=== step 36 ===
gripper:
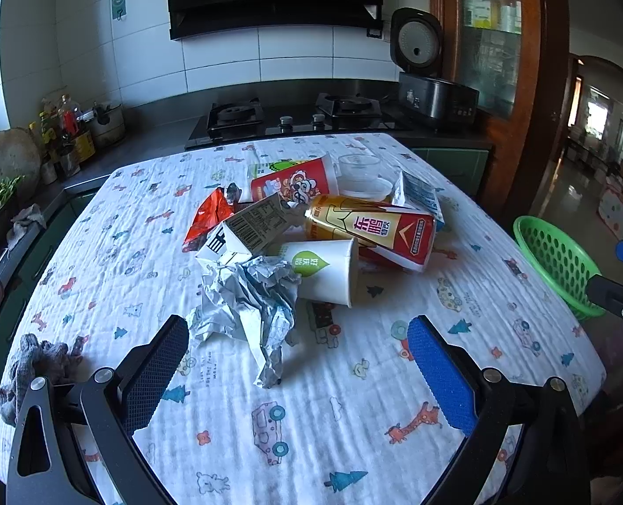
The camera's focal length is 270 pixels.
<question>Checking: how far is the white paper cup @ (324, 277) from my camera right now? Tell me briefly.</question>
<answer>Estimated at 232 mm.</answer>
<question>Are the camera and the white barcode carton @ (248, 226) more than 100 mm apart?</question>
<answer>Yep</answer>
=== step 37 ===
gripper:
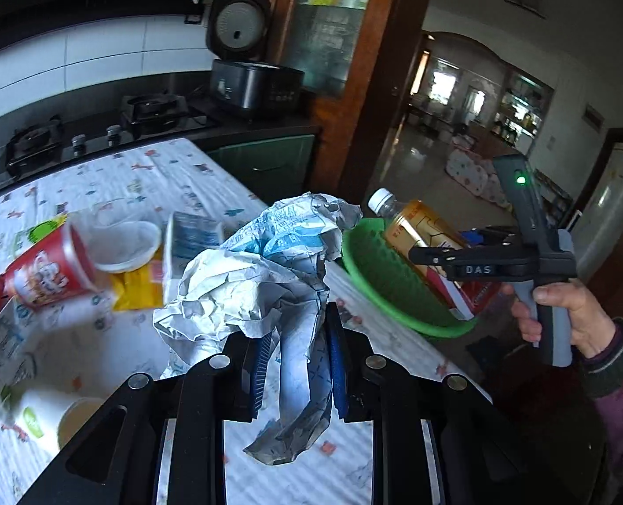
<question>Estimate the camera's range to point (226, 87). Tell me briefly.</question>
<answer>It's roughly 721 mm from the lens.</answer>
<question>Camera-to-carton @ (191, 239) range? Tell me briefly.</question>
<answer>Its depth is about 270 mm.</answer>
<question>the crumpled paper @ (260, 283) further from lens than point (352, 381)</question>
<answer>Yep</answer>
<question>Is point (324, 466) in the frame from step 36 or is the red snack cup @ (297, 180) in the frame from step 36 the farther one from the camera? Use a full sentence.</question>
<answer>The red snack cup @ (297, 180) in the frame from step 36 lies farther out.</answer>
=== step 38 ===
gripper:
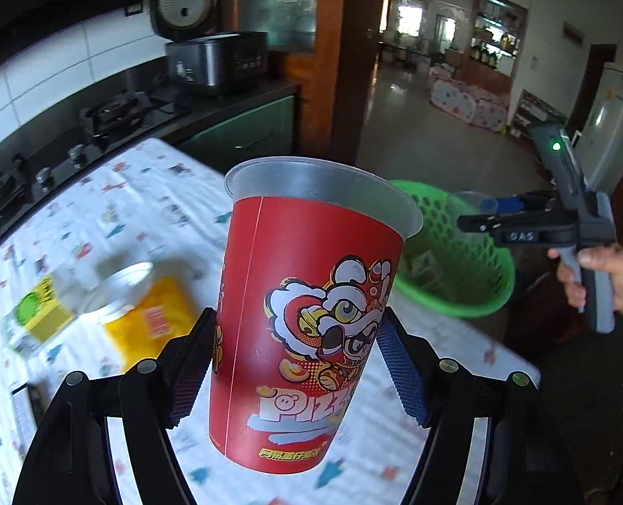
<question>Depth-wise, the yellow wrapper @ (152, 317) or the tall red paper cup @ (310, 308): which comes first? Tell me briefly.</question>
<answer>The nearer one is the tall red paper cup.</answer>
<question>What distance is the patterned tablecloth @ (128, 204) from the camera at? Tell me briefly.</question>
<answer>That's 339 mm.</answer>
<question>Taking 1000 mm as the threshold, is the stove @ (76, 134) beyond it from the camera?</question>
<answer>Nope</answer>
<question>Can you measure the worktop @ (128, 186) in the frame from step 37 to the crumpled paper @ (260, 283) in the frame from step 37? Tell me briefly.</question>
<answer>Around 428 mm.</answer>
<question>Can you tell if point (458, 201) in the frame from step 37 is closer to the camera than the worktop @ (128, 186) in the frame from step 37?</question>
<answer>Nope</answer>
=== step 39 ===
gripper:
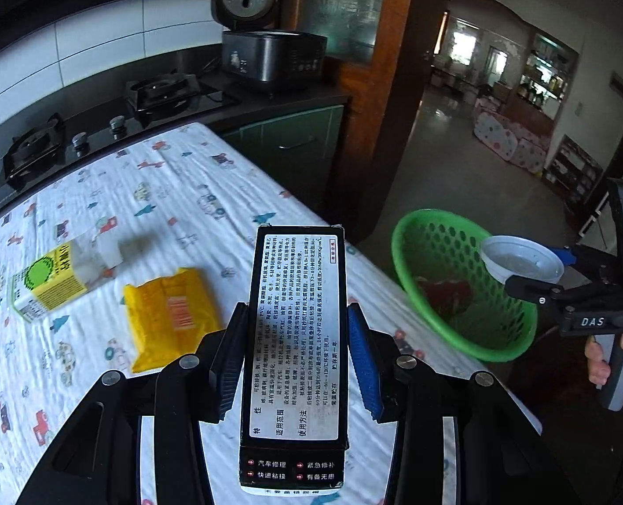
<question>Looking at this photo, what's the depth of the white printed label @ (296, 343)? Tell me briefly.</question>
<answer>Looks like 110 mm.</answer>
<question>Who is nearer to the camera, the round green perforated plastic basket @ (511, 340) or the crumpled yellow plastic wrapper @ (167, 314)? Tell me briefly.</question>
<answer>Pretty sure it's the crumpled yellow plastic wrapper.</answer>
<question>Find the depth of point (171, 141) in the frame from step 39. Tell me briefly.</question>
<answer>It's roughly 433 mm from the lens.</answer>
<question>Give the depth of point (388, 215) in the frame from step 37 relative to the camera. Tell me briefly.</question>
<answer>The depth is 284 mm.</answer>
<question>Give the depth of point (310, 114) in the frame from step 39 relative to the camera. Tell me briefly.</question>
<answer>Estimated at 731 mm.</answer>
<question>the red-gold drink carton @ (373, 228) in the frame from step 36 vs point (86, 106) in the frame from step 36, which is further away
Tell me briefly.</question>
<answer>Probably point (86, 106) in the frame from step 36.</answer>
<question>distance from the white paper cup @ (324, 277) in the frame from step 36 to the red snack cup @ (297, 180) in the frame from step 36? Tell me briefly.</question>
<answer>About 165 mm, straight-line.</answer>
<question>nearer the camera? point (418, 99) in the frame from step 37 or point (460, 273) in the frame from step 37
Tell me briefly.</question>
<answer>Point (460, 273) in the frame from step 37 is closest.</answer>
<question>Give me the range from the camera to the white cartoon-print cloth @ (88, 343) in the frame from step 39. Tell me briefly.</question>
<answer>Maybe 189 mm.</answer>
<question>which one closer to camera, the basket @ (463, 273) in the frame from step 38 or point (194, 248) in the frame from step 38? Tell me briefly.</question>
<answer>I'd say point (194, 248) in the frame from step 38.</answer>
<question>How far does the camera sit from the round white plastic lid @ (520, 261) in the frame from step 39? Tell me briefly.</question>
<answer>Around 210 mm.</answer>
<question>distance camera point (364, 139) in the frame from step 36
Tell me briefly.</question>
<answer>Looks like 662 mm.</answer>
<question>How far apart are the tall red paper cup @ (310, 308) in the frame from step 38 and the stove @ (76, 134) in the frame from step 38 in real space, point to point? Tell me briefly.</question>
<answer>Around 952 mm.</answer>
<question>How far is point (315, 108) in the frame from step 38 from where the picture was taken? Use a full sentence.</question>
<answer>Point (315, 108) in the frame from step 38 sits about 844 mm away.</answer>
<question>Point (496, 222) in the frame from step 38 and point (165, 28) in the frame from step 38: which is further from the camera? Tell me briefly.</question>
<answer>Point (165, 28) in the frame from step 38 is farther.</answer>
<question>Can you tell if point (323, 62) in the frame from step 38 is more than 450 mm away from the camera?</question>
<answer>Yep</answer>
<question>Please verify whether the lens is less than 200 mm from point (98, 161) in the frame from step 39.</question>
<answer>Nope</answer>
